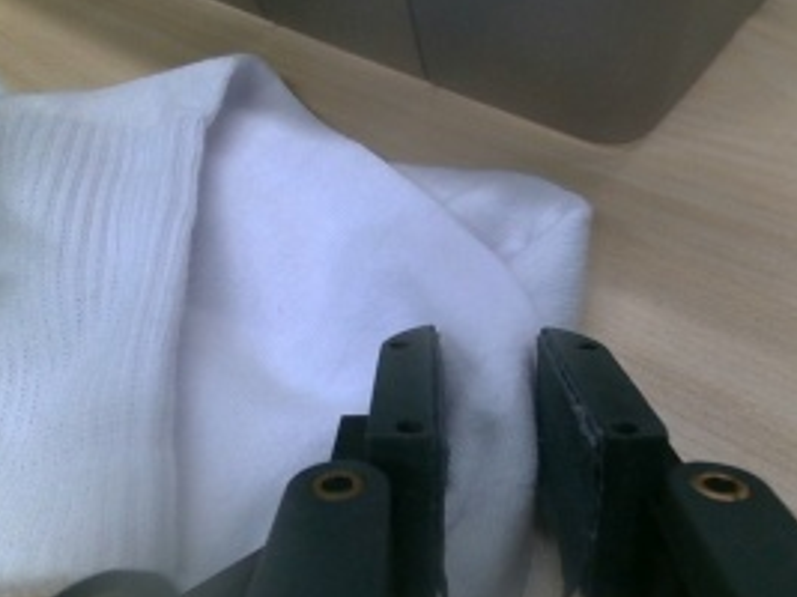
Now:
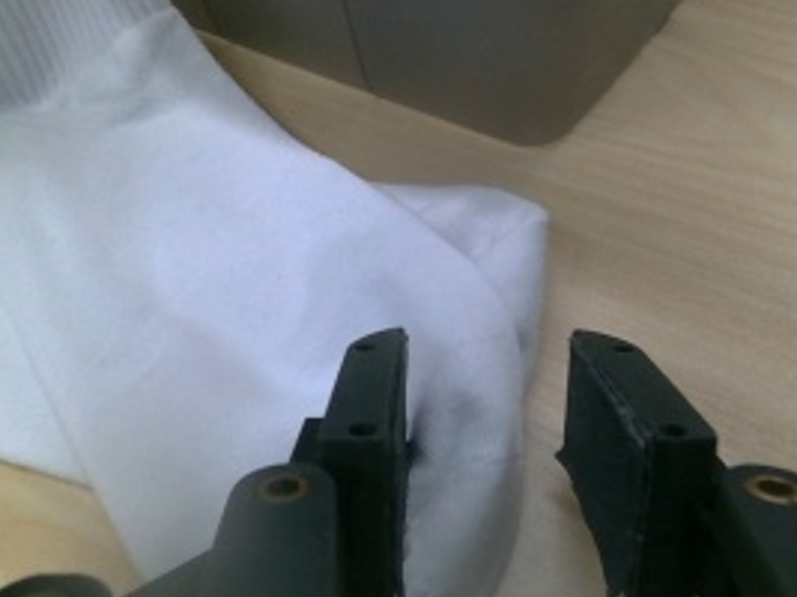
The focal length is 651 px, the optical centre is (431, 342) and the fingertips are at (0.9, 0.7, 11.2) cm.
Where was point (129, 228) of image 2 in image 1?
[142, 212]
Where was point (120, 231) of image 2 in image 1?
[133, 216]
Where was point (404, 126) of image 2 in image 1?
[463, 120]
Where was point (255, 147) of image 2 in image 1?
[277, 129]
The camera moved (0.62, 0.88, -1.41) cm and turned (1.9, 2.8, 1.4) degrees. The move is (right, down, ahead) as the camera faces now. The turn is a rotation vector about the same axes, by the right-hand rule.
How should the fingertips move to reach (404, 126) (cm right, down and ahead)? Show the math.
Match in image 1: (463, 120)
Lens distortion: small
Corrected for the turn = (463, 120) rotated by (-1.9, -2.8, -1.4) degrees = (426, 144)
Shift in x = 426 - 404 = 22 px
Pixels from centre = 426 - 431 = -5 px
Depth = (focal length · move right - pixels from centre · move ahead) / shift = (651 · 0.62 - (-5) · (-1.41)) / 22 = (403.62 - 7.05) / 22 = 396.57 / 22 = 18.0 cm
Right of the camera = (x - centre x) · depth / focal length = (404 - 431) · 18.0 / 651 = -0.7 cm
Down from the camera = (y - centre y) · depth / focal length = (126 - 342) · 18.0 / 651 = -6.0 cm
From the fingertips = (right, down, depth) - fingertips = (-0.7, -6.0, 18.0) - (0.9, 0.7, 11.2) = (-1.6, -6.7, 6.8) cm
Between the fingers? no
